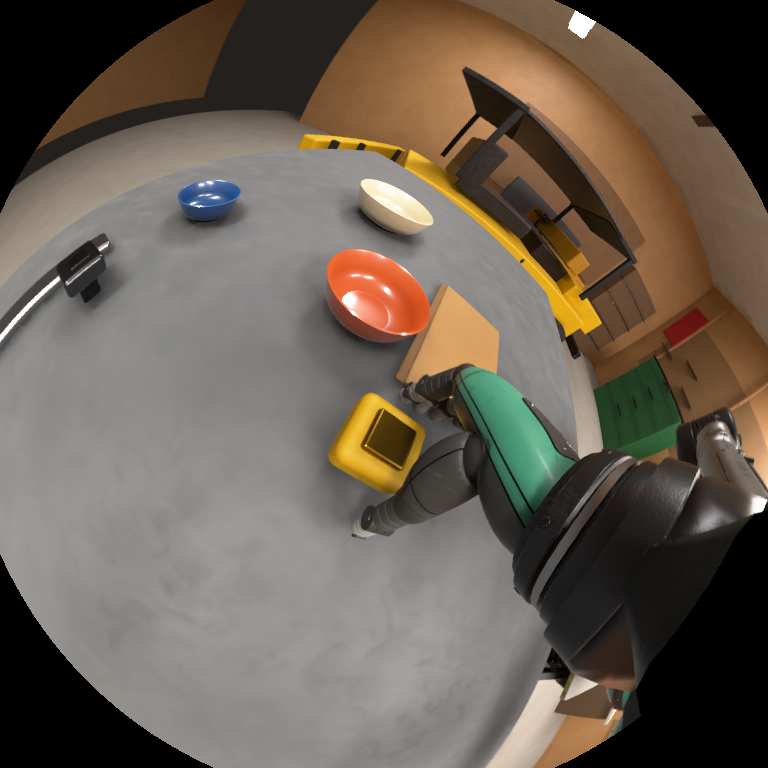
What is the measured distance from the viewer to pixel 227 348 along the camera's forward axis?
0.566 ft

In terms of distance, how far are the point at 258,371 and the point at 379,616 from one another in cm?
21.6

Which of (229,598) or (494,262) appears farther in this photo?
(494,262)

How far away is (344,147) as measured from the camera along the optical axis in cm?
162.8

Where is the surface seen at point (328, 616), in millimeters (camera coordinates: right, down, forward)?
(-39, 165, 123)

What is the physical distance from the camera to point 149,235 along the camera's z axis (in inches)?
6.26

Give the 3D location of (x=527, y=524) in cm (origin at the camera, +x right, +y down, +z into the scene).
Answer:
(4.1, 4.1, 5.7)

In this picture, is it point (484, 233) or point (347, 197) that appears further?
point (484, 233)

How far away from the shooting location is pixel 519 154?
265.9 cm

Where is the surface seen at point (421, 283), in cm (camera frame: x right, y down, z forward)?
(5.5, -14.8, 35.0)

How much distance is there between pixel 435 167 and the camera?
6.836 ft

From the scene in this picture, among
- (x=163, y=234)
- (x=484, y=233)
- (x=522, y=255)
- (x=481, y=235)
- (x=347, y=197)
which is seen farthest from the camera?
(x=522, y=255)

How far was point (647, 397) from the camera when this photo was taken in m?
2.660

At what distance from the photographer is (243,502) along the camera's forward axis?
0.136 meters

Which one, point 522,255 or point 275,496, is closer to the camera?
point 275,496

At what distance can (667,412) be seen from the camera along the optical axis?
216.1 centimetres

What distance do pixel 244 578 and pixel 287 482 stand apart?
77mm

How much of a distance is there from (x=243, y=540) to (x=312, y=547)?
0.048 m

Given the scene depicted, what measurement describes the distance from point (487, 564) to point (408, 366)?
0.229 meters

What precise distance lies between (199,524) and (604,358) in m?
7.369

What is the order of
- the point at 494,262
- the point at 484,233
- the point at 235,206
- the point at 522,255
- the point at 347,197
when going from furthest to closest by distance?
1. the point at 522,255
2. the point at 484,233
3. the point at 494,262
4. the point at 347,197
5. the point at 235,206

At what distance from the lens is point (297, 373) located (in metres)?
0.196

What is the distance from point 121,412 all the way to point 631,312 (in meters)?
6.498
